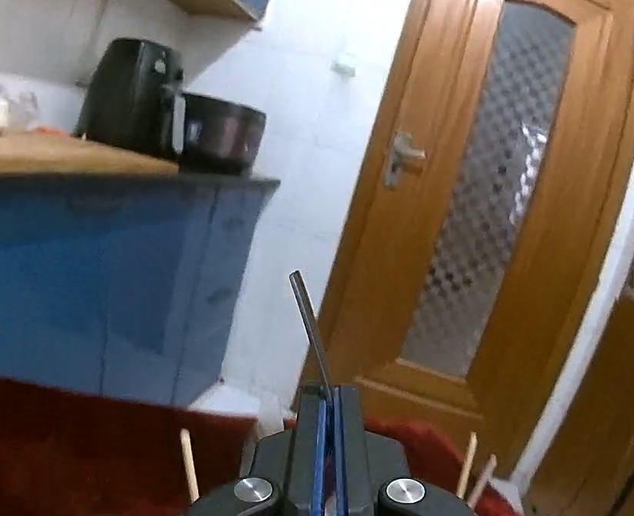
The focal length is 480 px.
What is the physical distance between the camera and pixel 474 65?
4.562ft

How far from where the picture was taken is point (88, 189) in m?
0.737

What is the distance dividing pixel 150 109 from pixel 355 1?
0.820 m

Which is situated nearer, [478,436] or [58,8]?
[58,8]

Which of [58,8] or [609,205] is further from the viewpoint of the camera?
[609,205]

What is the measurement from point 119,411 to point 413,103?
4.270ft

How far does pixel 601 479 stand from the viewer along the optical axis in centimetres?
97.7

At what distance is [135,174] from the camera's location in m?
0.818

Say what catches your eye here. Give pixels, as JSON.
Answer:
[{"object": "metal fork", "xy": [308, 318]}]

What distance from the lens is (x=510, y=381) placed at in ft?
4.909

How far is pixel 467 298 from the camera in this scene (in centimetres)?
150.8

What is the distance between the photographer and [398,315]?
1.557 metres

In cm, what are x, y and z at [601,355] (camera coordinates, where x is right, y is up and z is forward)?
(86.9, -29.5, 124.6)

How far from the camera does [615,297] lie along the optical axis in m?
1.295

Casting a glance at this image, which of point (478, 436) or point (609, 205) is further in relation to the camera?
point (478, 436)

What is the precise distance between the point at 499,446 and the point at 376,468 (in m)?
1.705

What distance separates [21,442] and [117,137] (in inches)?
34.61

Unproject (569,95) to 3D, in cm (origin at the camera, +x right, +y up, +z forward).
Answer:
(81.8, 53.7, 133.3)
